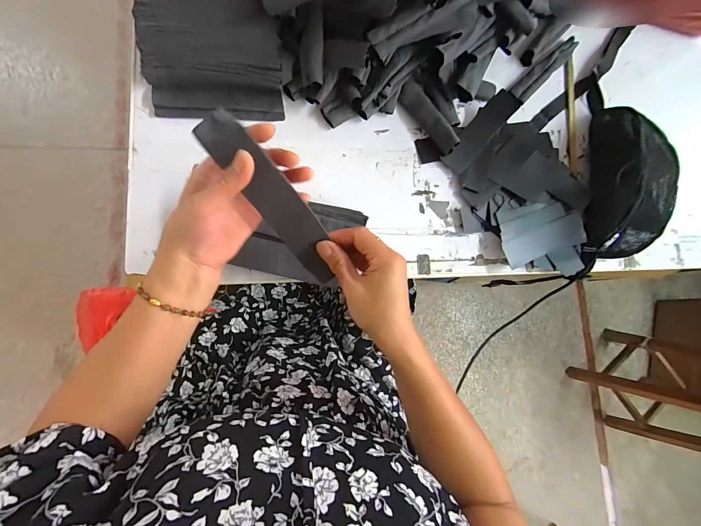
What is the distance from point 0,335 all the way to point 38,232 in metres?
0.357

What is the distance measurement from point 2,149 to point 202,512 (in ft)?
5.393

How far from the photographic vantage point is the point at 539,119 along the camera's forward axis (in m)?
0.611

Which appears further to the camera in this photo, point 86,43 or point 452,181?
point 86,43

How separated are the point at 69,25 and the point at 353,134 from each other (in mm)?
1385

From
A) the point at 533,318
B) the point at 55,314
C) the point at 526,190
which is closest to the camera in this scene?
the point at 526,190

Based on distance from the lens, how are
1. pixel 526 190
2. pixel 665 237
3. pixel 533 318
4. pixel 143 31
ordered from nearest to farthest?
pixel 143 31 < pixel 526 190 < pixel 665 237 < pixel 533 318

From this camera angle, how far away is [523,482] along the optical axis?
132.9 centimetres

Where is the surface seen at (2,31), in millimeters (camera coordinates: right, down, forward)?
(-1253, -834, 1201)

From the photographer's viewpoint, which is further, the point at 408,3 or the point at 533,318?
the point at 533,318

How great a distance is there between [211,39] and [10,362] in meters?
1.254

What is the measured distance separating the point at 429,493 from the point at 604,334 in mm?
1579

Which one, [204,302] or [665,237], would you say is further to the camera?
[665,237]

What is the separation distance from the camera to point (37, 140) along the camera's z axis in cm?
123.0

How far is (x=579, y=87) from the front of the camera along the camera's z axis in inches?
25.10

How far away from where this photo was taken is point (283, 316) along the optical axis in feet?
2.022

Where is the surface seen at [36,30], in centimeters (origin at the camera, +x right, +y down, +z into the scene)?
(-114.2, -84.8, 121.2)

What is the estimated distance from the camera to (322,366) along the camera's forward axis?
18.03 inches

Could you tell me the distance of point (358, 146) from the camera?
0.544 meters

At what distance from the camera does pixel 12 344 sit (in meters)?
1.099

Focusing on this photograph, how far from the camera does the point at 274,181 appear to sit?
12.08 inches

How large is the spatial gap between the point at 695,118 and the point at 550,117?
349 mm

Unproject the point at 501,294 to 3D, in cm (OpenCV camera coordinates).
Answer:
(63.0, 13.0, 139.3)
